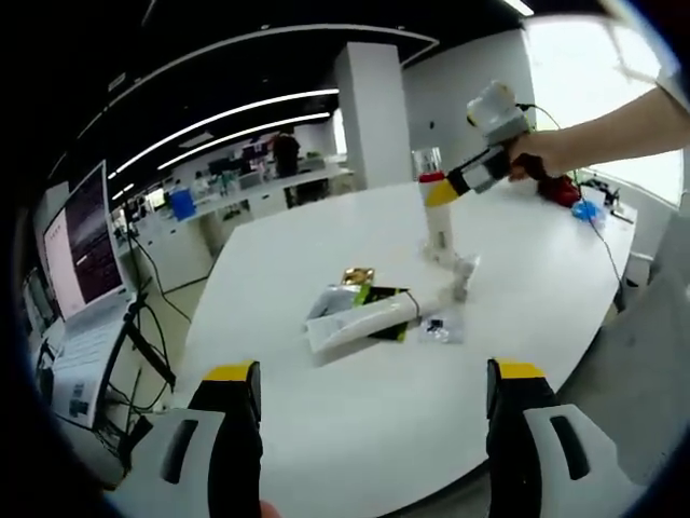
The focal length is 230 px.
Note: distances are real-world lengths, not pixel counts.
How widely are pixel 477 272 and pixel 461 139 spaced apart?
2.86m

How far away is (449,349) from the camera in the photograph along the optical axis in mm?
270

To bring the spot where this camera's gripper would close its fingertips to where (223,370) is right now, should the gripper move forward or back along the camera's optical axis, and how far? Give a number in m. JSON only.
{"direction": "back", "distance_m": 0.042}

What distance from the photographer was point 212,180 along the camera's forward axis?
12.995ft

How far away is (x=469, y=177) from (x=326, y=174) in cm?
255.3

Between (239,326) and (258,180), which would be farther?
(258,180)

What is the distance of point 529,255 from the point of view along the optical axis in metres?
0.43

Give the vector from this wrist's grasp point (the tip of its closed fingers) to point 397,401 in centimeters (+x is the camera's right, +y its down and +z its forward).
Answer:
(3.5, 9.8, 9.3)

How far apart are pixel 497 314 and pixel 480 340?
63mm

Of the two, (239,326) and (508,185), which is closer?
(239,326)

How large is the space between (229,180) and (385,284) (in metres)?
5.16

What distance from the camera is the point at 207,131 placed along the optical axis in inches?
147.31

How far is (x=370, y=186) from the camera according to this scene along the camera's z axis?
109.79 inches

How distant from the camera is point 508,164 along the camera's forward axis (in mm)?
226

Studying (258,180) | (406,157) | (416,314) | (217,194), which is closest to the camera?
(416,314)

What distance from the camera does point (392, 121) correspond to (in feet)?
8.19

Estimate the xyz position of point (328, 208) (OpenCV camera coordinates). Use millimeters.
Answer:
(-170, -248, 962)

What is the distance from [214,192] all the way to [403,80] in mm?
4426

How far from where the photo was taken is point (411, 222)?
2.223 ft

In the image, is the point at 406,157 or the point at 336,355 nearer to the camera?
the point at 336,355

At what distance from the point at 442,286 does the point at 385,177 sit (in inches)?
107.02

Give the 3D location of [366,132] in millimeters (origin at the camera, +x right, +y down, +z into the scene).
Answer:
(-17, -1629, 2449)

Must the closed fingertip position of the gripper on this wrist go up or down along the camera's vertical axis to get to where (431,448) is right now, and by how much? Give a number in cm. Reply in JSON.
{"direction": "down", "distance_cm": 12.5}

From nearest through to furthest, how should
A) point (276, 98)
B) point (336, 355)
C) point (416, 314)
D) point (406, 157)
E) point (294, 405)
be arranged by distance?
point (294, 405)
point (336, 355)
point (416, 314)
point (406, 157)
point (276, 98)

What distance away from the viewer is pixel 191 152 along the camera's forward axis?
3.81 metres

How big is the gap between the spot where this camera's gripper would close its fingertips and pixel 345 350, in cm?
18.3

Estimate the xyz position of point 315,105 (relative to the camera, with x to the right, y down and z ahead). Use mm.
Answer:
(-1304, -4022, 4584)
